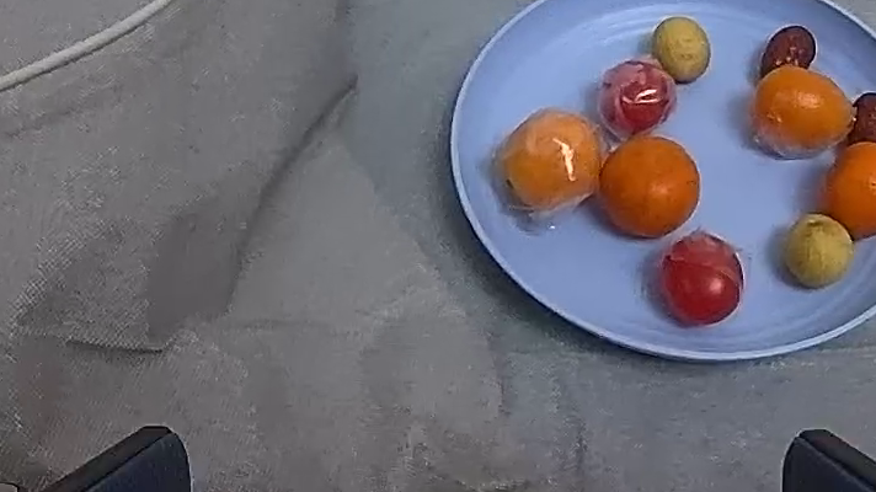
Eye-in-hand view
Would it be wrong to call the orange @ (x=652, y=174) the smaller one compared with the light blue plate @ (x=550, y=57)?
no
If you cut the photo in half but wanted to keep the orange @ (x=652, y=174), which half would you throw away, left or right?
left
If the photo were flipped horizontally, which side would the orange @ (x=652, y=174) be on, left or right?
left
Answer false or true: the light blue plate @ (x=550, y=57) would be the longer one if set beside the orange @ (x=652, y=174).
true
